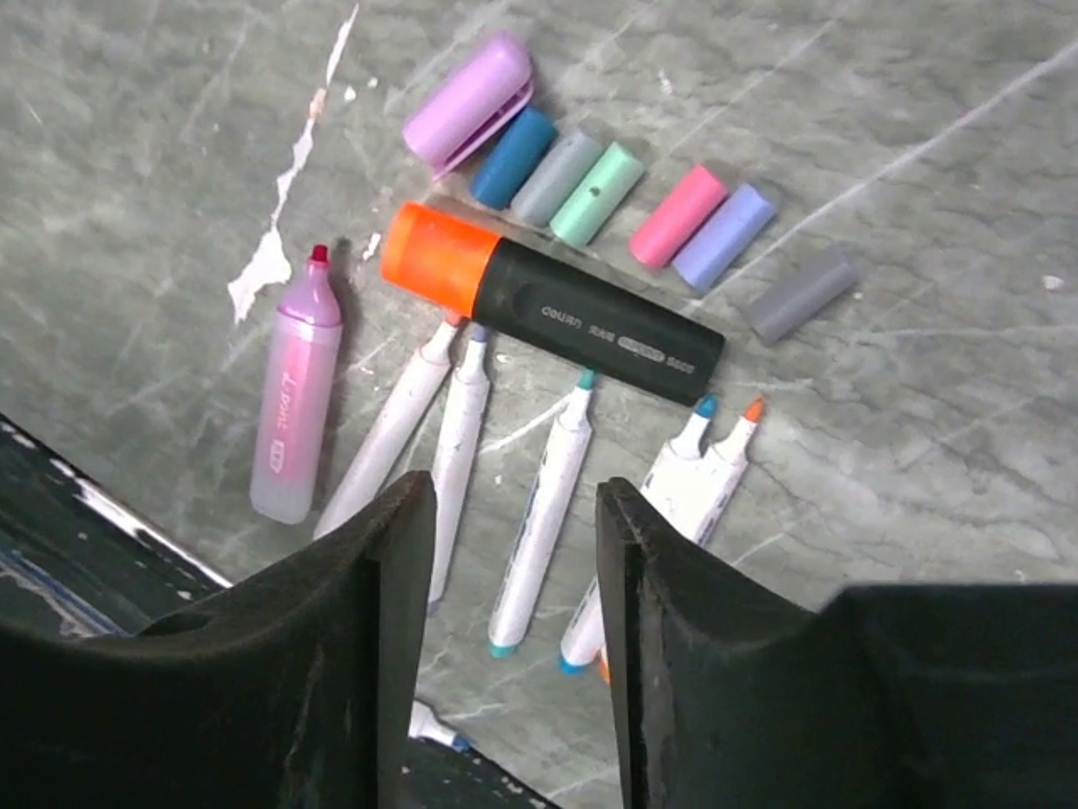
Could you tell me the width of the chunky pale purple pen cap at (479, 100)?
[A] 0.019 metres [B] 0.090 metres [C] 0.042 metres [D] 0.009 metres

[A]

How far is the orange cap at (438, 248) away from the pink highlighter at (309, 312)?
[A] 0.053 metres [B] 0.038 metres [C] 0.075 metres [D] 0.027 metres

[A]

Give me a length estimate for the chunky pale purple pen cap at (479, 100).
[A] 0.040 metres [B] 0.059 metres

[A]

In this image, is the pink highlighter at (309, 312) narrower than 0.01 metres?
[A] Yes [B] No

[B]

What width must the gripper clear to close on the orange cap at (438, 248)?
[A] 0.015 metres [B] 0.032 metres

[B]

